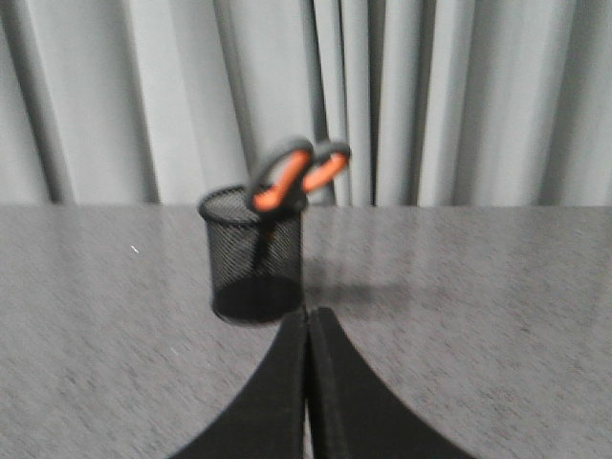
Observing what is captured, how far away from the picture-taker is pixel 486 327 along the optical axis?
0.37 m

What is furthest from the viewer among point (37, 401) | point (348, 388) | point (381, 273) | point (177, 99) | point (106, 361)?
point (177, 99)

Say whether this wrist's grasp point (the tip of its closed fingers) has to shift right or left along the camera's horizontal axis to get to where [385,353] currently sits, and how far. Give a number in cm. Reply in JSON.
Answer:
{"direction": "right", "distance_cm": 5.5}

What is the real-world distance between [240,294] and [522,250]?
1.004ft

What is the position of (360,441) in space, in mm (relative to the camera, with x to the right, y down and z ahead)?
(7, 30, 63)

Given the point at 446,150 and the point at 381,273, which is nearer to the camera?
the point at 381,273

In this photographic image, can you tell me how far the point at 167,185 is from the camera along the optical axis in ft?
2.12

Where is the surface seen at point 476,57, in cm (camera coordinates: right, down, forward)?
(20.5, -19.9, 57.9)

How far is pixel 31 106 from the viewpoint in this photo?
63.4 cm

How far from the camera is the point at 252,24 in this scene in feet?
1.93

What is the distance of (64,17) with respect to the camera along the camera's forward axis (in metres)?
0.57

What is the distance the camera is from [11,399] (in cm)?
30.9

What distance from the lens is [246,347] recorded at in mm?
354

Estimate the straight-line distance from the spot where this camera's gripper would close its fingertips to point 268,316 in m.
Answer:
0.27

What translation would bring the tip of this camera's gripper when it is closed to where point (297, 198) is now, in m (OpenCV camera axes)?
(-0.009, -0.047, 0.219)

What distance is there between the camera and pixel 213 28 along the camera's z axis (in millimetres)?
574

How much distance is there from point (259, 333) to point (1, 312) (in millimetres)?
228

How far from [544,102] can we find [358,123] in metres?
0.23

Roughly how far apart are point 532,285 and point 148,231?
41.3 centimetres

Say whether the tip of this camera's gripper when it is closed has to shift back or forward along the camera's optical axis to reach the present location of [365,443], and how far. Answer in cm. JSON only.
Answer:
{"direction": "back", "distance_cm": 5.5}

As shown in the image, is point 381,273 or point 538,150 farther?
point 538,150

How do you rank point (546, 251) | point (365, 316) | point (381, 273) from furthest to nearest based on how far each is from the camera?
point (546, 251) → point (381, 273) → point (365, 316)

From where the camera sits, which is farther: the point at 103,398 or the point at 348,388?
the point at 103,398

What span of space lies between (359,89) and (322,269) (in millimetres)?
241

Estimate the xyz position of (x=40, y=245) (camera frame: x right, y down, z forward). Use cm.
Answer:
(-29.9, 2.9, 52.5)

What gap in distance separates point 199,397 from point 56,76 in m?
0.47

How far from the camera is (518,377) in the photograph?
0.32 m
